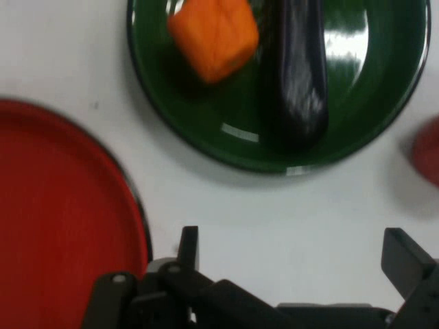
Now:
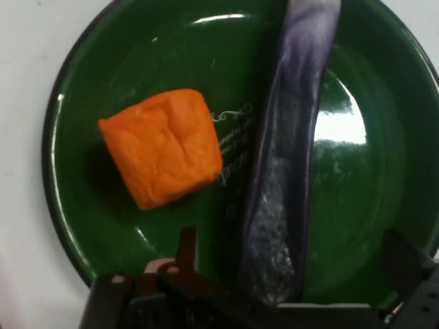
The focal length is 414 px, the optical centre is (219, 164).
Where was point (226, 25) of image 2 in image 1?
out of view
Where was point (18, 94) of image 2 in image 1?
[96, 19]
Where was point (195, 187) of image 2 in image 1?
[243, 53]
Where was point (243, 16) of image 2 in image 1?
out of view
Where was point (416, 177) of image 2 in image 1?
[404, 28]
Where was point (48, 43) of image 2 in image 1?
out of view
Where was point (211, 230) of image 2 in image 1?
[255, 96]
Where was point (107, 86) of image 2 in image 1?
out of view
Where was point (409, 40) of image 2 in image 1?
out of view
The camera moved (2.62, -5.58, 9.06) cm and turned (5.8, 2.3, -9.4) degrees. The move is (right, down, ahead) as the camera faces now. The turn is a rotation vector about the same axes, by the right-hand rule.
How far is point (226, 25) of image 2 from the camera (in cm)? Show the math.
Same point in image 1: out of view, so can't triangulate
Depth by eye: about 25.3 cm
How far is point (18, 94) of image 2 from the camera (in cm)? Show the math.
Same point in image 1: (96, 19)
Lens distortion: small
With the camera's turn undone = (96, 19) rotated by (-5.8, -2.3, 9.4) degrees = (104, 44)
Shift in x = 104 - 18 = 86 px
Pixels from centre = 104 - 219 = -115 px
Depth = (focal length * move right - pixels from centre * move ahead) / shift = (414 * 2.62 - (-115) * 9.06) / 86 = (1084.68 - (-1041.9)) / 86 = 2126.58 / 86 = 24.7 cm
